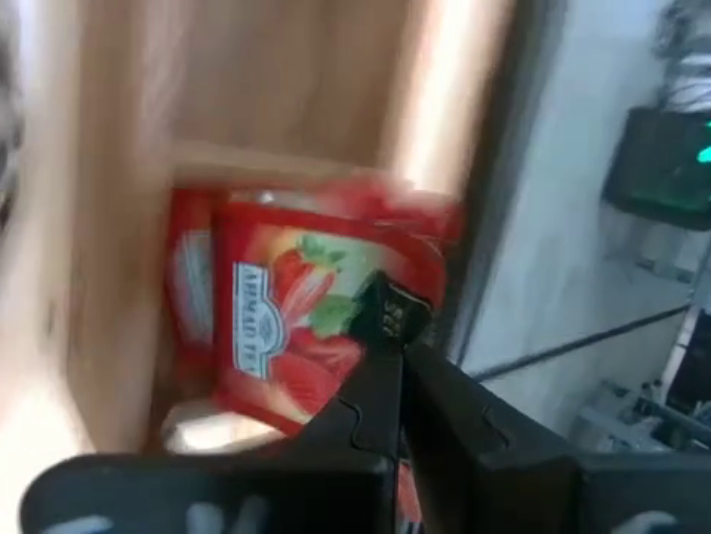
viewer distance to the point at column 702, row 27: 2.32 meters
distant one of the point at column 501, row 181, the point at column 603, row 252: the point at column 603, row 252
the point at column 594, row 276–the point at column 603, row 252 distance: 0.14 meters
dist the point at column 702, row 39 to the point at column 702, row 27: 0.06 meters
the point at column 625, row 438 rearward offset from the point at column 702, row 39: 0.81 meters
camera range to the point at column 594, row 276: 2.61 meters
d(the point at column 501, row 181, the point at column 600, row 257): 2.66 meters
